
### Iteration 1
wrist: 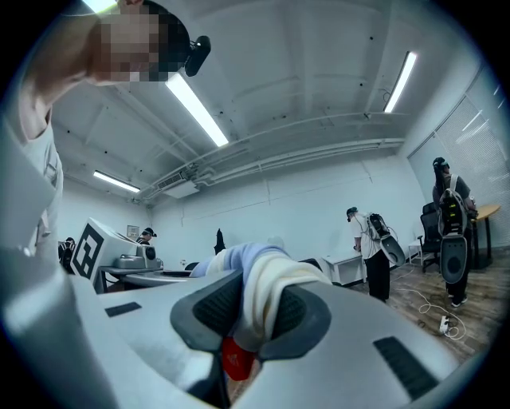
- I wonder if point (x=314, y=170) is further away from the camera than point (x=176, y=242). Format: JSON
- {"answer": false}
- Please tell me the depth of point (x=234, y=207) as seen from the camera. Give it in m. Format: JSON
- {"answer_m": 2.70}
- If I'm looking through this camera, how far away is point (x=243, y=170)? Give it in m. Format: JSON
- {"answer_m": 2.37}

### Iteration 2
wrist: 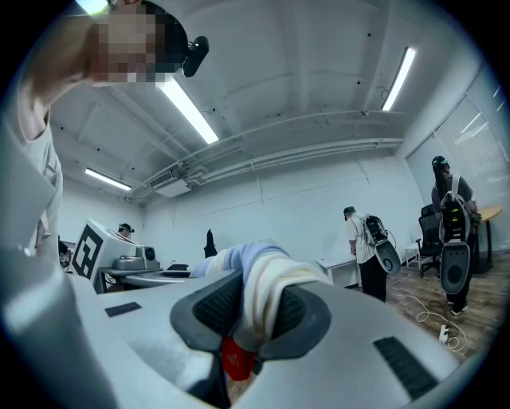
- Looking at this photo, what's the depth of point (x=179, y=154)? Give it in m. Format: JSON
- {"answer_m": 2.32}
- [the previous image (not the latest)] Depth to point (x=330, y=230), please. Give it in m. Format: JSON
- {"answer_m": 2.06}
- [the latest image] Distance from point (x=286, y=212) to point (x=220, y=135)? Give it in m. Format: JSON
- {"answer_m": 2.10}
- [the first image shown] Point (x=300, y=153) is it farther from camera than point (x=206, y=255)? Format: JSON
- {"answer": false}
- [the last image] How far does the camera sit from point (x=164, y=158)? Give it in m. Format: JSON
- {"answer_m": 2.31}
